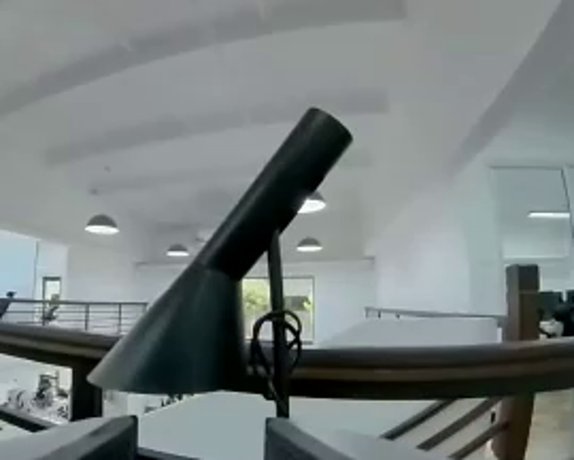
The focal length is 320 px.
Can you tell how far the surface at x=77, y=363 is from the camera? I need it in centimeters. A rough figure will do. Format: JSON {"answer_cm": 49}
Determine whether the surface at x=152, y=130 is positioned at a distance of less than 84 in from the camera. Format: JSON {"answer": false}
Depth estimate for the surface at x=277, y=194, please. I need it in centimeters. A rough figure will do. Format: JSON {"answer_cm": 27}
